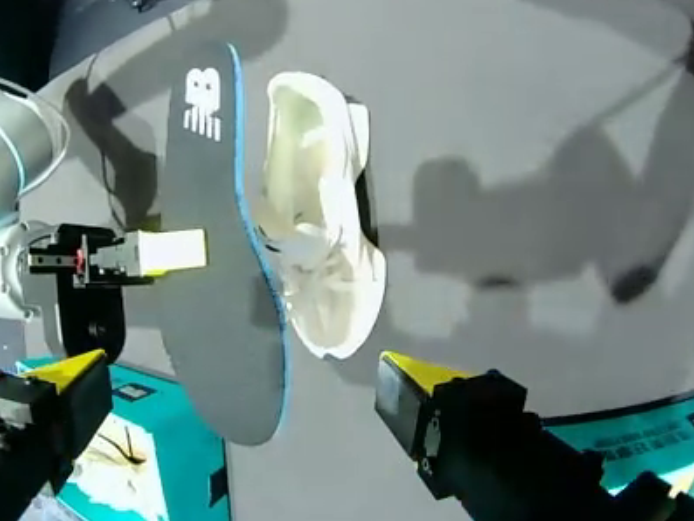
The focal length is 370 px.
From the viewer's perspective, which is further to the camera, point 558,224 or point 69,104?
point 69,104

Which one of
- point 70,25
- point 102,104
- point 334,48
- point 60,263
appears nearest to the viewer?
point 60,263

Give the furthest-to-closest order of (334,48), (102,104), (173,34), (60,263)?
1. (102,104)
2. (173,34)
3. (334,48)
4. (60,263)

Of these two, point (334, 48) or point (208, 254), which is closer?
point (208, 254)

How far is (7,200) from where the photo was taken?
0.26m

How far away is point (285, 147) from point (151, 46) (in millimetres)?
375

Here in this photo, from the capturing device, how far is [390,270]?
40.8cm

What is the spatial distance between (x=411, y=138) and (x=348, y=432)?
0.35 metres

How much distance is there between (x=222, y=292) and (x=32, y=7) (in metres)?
2.90

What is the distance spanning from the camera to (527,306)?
36.7cm

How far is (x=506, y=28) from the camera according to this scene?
1.138 ft

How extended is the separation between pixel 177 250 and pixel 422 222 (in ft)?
0.88

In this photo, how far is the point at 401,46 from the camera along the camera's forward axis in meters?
0.38

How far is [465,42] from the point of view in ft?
1.19

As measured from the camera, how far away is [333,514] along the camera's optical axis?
17.31 inches

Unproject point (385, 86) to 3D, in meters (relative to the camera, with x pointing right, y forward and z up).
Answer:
(0.052, 0.394, 0.196)

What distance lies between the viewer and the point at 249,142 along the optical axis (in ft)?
1.46

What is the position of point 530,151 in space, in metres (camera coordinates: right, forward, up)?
(0.206, 0.356, 0.109)

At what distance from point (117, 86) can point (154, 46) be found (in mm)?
105

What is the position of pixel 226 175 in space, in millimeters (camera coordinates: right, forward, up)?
(-68, 199, 48)

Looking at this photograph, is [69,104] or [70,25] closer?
[69,104]

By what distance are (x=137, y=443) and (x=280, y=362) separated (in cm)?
55.1

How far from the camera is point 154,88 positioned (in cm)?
48.7
